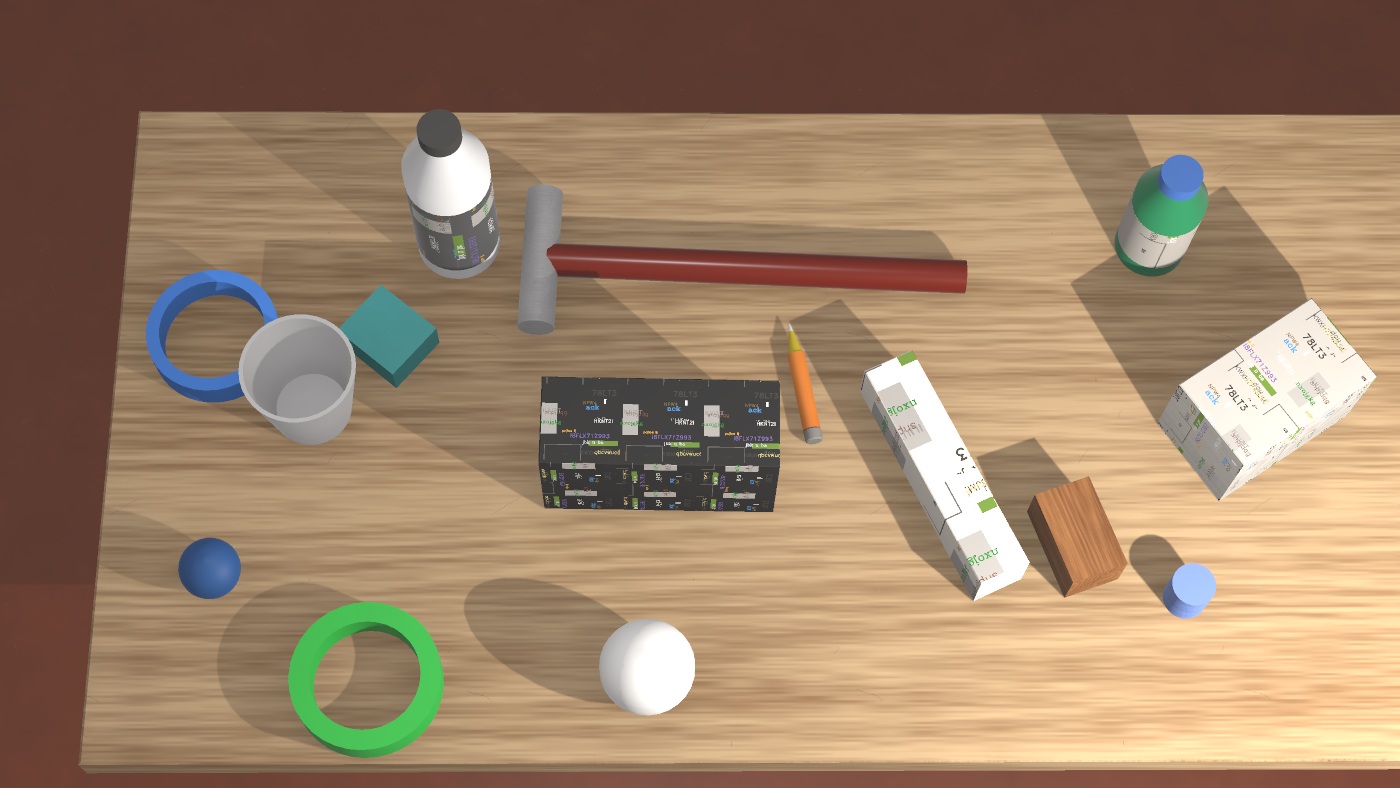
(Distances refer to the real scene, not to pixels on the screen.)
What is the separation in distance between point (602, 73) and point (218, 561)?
1.03 meters

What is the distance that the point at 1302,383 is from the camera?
161.7 cm

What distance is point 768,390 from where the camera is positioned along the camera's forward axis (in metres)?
1.59

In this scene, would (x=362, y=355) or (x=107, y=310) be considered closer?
(x=362, y=355)

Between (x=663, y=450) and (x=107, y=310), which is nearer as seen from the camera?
(x=663, y=450)

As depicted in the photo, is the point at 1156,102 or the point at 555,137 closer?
the point at 555,137

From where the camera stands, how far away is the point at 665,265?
1700 mm

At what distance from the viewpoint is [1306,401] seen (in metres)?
1.61

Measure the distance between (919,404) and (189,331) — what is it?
536 mm

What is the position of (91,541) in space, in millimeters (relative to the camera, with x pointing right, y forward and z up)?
(-601, 2285, -146)

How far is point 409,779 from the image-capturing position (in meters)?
2.20

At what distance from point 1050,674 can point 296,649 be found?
1.715 ft

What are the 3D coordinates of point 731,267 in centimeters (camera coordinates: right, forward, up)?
(2.3, 170.0, 9.3)

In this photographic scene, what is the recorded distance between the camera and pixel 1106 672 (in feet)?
5.31

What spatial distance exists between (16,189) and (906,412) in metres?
1.19

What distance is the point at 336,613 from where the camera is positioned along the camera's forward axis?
159.8 cm

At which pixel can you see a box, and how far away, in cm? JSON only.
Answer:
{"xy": [659, 444], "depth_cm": 157.1}

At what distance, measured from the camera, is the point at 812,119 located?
177.4 centimetres
